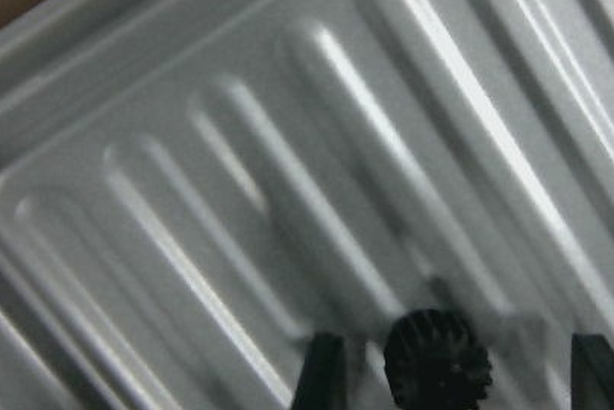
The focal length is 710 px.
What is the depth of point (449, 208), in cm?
15.1
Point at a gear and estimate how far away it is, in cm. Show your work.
Pixel: (437, 363)
Edges: (388, 383), (485, 351)
Size in pixels = sqrt((485 - 388)**2 + (383 - 351)**2) = 102 px
Physical size ~ 2.1 cm
Depth = focal length * physical size / size in pixels = 710 * 2.1 / 102 = 14.6 cm
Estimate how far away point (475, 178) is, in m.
0.151
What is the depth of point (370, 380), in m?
0.153
